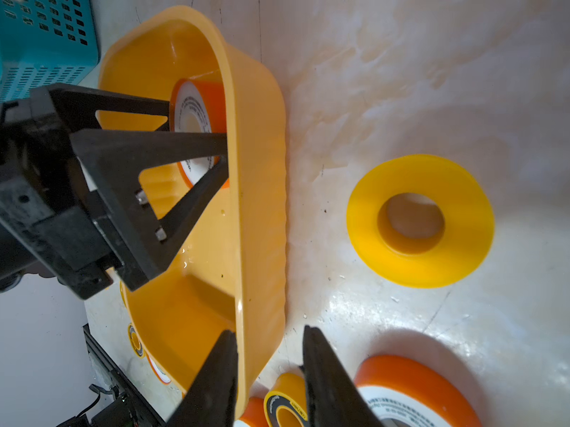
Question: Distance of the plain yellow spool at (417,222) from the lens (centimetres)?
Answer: That's 13.3 cm.

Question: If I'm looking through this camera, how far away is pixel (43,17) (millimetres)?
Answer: The camera is 246 mm from pixel (43,17).

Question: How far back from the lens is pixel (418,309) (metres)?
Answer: Around 0.144 m.

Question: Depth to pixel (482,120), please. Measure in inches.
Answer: Roughly 4.4 in.

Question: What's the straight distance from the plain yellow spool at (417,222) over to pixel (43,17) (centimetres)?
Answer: Roughly 41.6 cm.

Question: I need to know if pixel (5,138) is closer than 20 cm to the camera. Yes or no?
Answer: Yes

